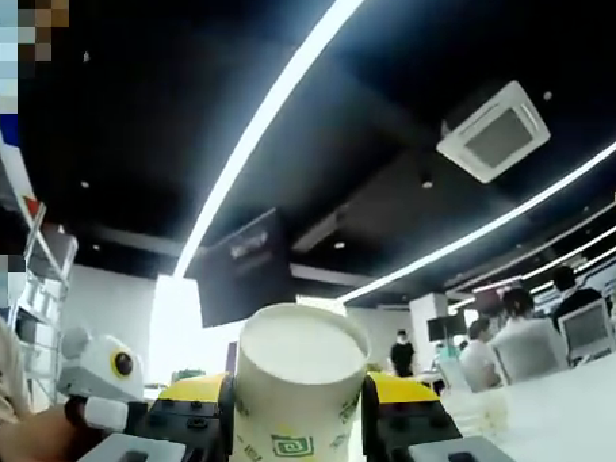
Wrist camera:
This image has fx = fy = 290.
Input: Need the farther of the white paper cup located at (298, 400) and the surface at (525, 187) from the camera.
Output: surface at (525, 187)
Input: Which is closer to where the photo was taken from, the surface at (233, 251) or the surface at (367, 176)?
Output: surface at (233, 251)
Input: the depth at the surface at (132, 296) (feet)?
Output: 14.6
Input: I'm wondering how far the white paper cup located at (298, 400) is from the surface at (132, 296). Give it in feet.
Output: 18.2
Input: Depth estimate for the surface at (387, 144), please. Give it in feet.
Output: 9.2
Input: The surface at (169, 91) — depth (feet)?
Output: 6.7
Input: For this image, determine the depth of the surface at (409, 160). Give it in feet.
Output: 9.8
